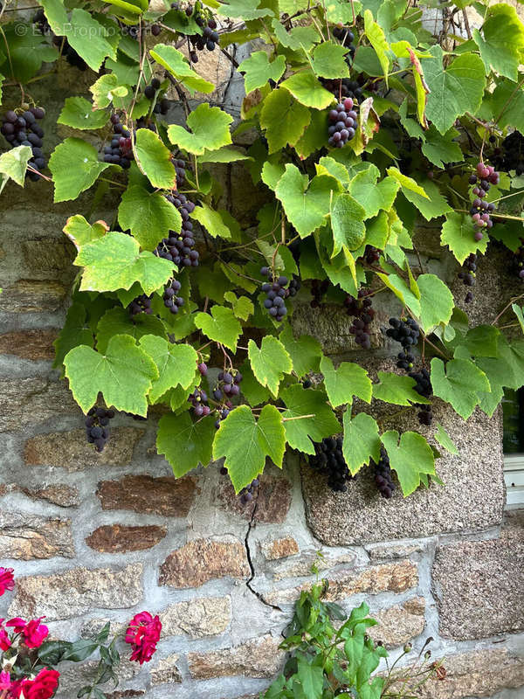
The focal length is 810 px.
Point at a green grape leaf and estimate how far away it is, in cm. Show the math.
Position in the image: (120, 265)
Endpoints: (75, 259), (172, 272)
Span in pixels = sqrt((172 - 75)^2 + (272 - 259)^2) = 98 px
Real span: about 13.0 cm
Distance = focal length * real span / span in pixels = 810 * 13.0 / 98 = 107.4 cm
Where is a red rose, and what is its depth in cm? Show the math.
Position in the image: (143, 636)
Endpoints: (140, 663), (147, 612)
Span in pixels = sqrt((147 - 140)^2 + (663 - 612)^2) = 51 px
Real span: about 8.0 cm
Distance = focal length * real span / span in pixels = 810 * 8.0 / 51 = 127.1 cm
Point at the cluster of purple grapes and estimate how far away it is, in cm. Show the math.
Position in the image: (479, 194)
Endpoints: (479, 239), (483, 162)
Span in pixels = sqrt((483 - 479)^2 + (239 - 162)^2) = 77 px
Real span: about 12.8 cm
Distance = focal length * real span / span in pixels = 810 * 12.8 / 77 = 134.6 cm
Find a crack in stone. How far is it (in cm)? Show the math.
Position in the image: (252, 566)
Endpoints: (255, 502), (263, 604)
Span in pixels = sqrt((263 - 255)^2 + (604 - 502)^2) = 102 px
Real span: about 17.4 cm
Distance = focal length * real span / span in pixels = 810 * 17.4 / 102 = 138.2 cm
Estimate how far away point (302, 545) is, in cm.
142.2
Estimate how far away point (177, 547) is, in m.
1.346
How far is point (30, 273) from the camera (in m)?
1.265
